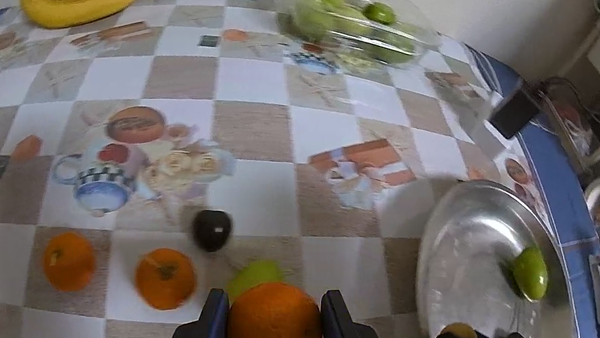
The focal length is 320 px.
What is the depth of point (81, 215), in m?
0.197
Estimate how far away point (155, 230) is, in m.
0.204
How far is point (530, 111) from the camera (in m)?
0.247
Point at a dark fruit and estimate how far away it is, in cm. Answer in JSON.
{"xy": [212, 224], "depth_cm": 19.3}
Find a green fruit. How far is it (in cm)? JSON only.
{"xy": [529, 270], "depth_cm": 22.1}
